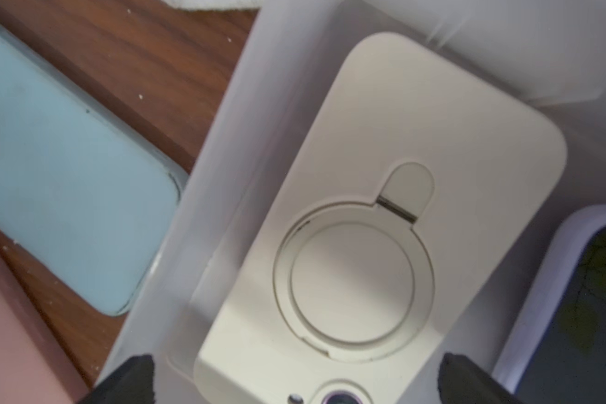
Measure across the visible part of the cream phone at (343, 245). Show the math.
True span ≈ 7.8 cm
Opposite edges: (272, 205), (461, 312)
Span in pixels = sqrt((461 - 272)^2 + (312 - 205)^2) = 217 px
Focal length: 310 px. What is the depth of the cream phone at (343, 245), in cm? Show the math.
Distance from the camera = focal length * true span / span in pixels = 310 * 7.8 / 217 = 11.1 cm
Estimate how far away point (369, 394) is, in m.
0.122
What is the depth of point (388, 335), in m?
0.117
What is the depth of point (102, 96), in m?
0.142
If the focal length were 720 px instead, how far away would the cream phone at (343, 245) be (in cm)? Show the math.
Distance from the camera = focal length * true span / span in pixels = 720 * 7.8 / 217 = 25.9 cm
